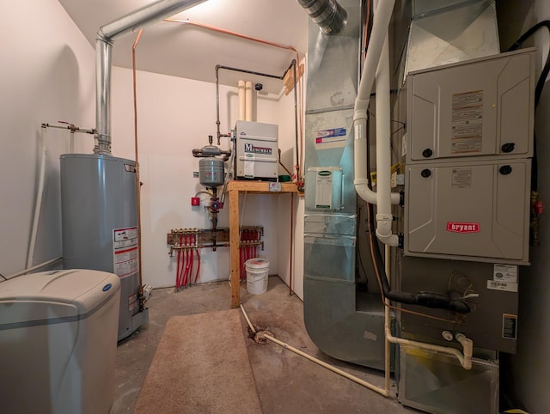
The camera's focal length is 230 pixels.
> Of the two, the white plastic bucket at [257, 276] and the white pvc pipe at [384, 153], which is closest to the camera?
white pvc pipe
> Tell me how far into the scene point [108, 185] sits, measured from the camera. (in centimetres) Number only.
156.4
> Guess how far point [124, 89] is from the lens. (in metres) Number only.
2.349
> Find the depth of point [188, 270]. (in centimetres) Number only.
260.3
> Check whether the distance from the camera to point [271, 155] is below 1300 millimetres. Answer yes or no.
No
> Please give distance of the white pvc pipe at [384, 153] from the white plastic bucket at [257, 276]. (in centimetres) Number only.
170.1
